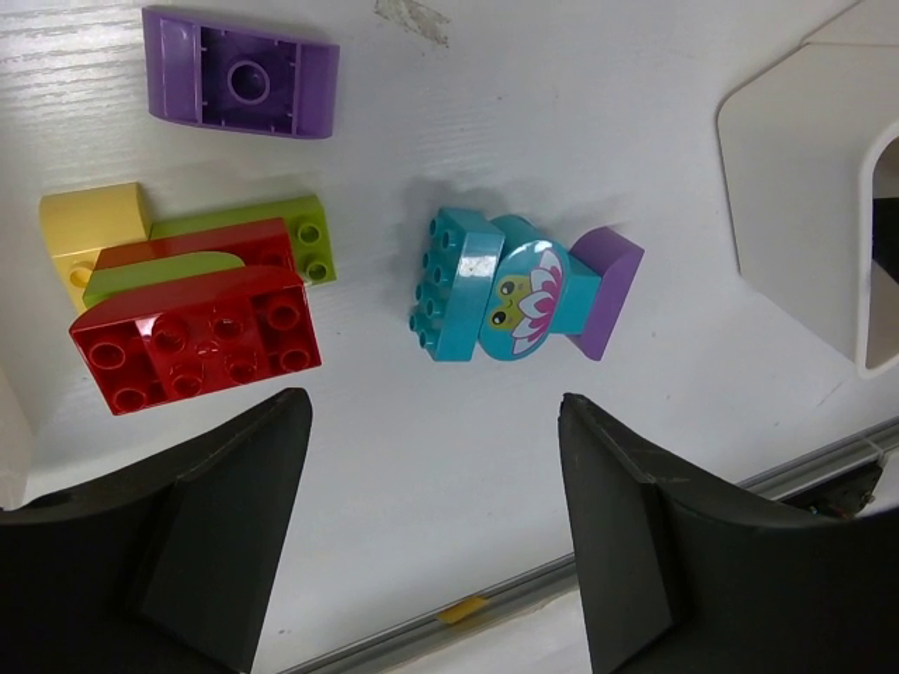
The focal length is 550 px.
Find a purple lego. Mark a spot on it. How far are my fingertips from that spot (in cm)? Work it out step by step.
Where the fingertips would meet: pixel (427, 403), depth ≈ 14.9 cm
Purple lego: pixel (217, 76), depth ≈ 17.7 cm
Ahead = object depth - fingertip depth = 17.7 - 14.9 = 2.8 cm
Right of the fingertips ≈ -6.9 cm
Down from the fingertips ≈ -10.3 cm
Total distance = √(ahead² + right² + down²) = √(2.8² + (-6.9)² + (-10.3)²) = 12.7 cm
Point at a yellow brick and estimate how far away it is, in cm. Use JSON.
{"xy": [89, 221], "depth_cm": 19.0}
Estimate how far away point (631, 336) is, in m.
0.337
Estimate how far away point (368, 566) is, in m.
0.361
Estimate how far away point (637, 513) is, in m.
0.082
